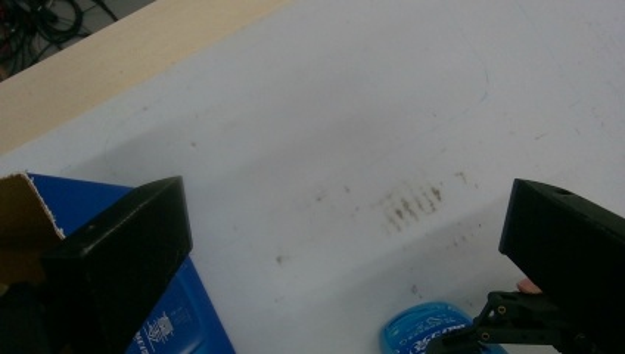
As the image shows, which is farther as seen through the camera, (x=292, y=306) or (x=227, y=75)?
(x=227, y=75)

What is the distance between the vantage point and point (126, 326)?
6.7 centimetres

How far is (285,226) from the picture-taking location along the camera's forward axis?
0.340 m

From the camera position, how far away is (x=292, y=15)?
36.0 centimetres

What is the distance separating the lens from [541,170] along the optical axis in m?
0.340

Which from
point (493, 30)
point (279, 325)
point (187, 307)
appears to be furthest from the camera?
point (493, 30)

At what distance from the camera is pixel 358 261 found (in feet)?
1.100

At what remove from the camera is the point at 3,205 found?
0.715 feet

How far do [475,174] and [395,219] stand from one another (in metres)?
0.098

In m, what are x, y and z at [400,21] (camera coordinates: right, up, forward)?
(0.098, 0.175, 0.357)

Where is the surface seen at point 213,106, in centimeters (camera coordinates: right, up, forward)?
(-11.0, 7.8, 35.3)

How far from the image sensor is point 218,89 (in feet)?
1.162

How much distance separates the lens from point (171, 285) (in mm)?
276

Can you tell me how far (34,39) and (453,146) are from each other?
1.391 metres

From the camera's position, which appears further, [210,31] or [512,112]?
[210,31]

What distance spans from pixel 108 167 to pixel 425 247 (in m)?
0.353

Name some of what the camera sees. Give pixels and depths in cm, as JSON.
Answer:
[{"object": "bottle", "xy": [419, 334], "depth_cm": 27.4}]

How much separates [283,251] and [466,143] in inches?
8.94
